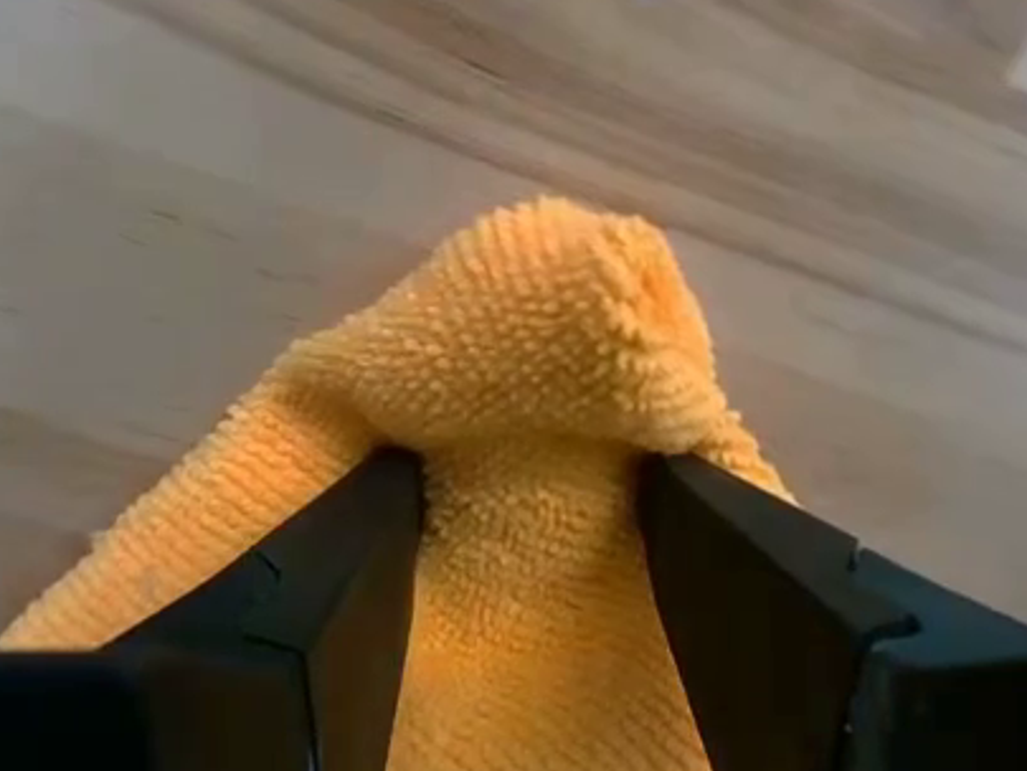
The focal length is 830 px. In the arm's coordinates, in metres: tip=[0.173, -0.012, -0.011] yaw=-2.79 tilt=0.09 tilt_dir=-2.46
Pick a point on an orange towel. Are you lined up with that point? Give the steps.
Orange towel: pixel (508, 389)
Where the gripper would land: (538, 479)
Error right in the picture ≈ -0.006 m
Error up in the picture ≈ 0.017 m
Picture right, in the arm's axes = (cos(yaw), sin(yaw)) = (cos(-2.79), sin(-2.79)) = (-0.939, -0.344)
Picture up, in the arm's axes = (-sin(yaw), cos(yaw)) = (0.344, -0.939)
Move = error right · picture right + error up · picture up = -0.006 · (-0.939, -0.344) + 0.017 · (0.344, -0.939) = (0.011, -0.014) m
Target = tip + move = (0.173, -0.012) + (0.011, -0.014) = (0.184, -0.026) m
Distance to move = √(0.011² + (-0.014)²) = 0.018 m
Lined up (within 0.02 m)? 0.018 < 0.02, so yes
